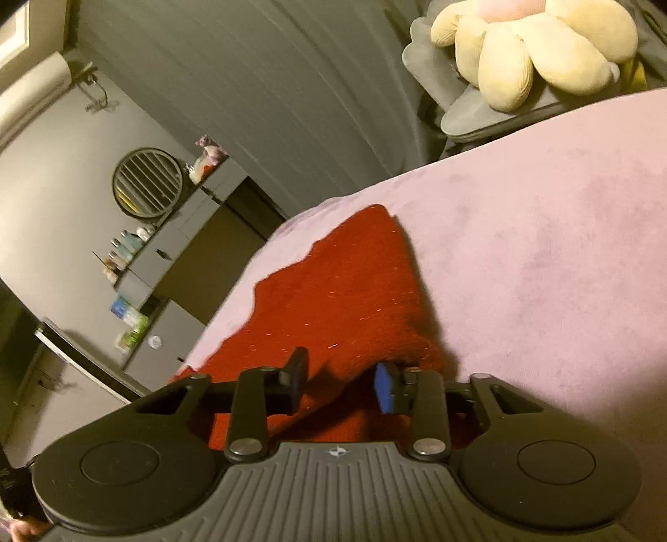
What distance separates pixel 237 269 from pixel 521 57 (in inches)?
69.61

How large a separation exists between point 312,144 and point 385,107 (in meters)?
0.38

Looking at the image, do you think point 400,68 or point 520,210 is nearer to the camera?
point 520,210

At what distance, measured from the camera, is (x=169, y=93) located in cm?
119.9

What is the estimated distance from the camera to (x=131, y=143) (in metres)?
1.40

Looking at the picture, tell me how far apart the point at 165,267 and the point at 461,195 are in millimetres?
1296

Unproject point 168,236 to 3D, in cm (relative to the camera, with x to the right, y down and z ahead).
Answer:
(-75.6, -20.6, 122.8)

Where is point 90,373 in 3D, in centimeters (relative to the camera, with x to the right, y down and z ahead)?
(-115.0, 42.3, 105.8)

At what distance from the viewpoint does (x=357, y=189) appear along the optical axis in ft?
4.14

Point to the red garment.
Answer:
[333, 300]

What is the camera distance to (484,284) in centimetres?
17.0

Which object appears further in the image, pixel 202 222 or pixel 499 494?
pixel 202 222

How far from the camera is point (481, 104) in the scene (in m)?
0.53

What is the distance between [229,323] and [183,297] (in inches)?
53.40

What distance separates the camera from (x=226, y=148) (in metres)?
1.42

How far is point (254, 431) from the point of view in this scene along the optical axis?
0.06 metres

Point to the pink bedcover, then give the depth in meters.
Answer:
(541, 250), 0.152 meters

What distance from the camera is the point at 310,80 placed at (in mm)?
910

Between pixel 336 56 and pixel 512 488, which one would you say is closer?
pixel 512 488

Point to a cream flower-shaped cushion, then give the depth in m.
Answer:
(537, 51), 0.321 m
